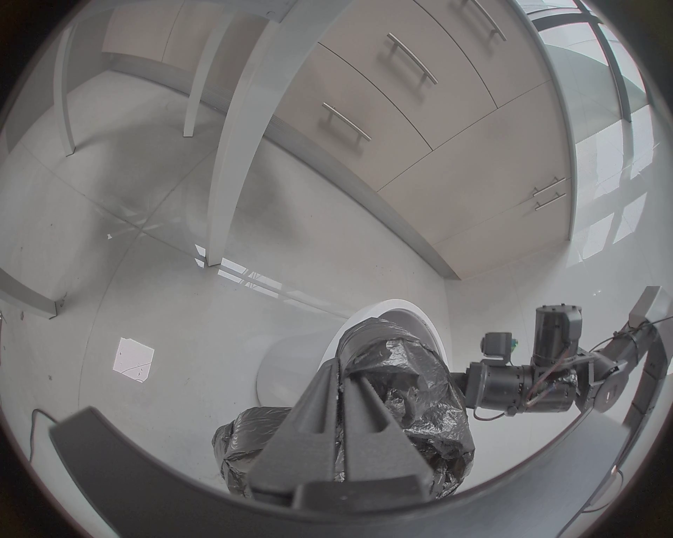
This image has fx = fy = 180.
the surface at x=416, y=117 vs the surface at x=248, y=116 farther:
the surface at x=416, y=117
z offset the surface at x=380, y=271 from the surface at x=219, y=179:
49 cm
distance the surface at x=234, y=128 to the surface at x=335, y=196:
55 cm
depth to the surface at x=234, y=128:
10 cm
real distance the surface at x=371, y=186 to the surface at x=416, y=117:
25 cm
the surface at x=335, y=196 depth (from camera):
62 cm
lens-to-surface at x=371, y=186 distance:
56 cm
